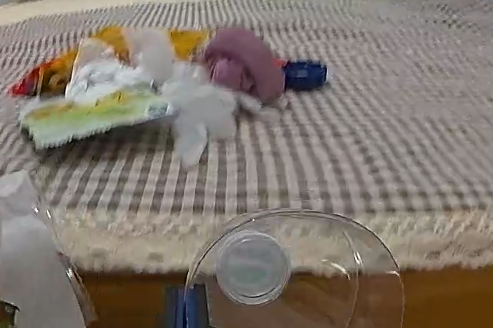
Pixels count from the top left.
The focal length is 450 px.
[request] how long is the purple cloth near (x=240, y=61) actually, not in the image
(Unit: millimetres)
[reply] 75
